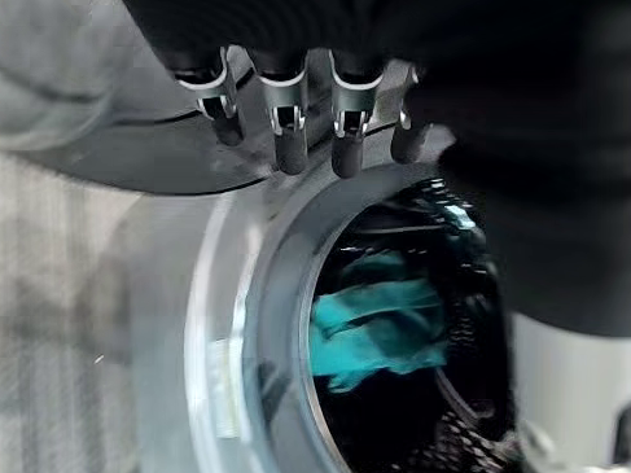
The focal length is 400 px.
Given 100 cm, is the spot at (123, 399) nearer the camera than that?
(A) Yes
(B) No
(A) Yes
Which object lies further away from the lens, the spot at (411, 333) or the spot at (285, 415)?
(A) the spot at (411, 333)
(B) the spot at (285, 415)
(A) the spot at (411, 333)
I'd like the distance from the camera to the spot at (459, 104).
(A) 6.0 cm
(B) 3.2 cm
(A) 6.0 cm
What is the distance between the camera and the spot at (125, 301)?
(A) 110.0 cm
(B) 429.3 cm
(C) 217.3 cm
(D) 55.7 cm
(D) 55.7 cm
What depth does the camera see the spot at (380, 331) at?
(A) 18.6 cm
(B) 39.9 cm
(B) 39.9 cm
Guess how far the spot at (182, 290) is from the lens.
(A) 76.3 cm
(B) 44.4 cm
(B) 44.4 cm
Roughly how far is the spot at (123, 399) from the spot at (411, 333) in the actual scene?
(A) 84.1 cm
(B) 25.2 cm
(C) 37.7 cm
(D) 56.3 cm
(C) 37.7 cm
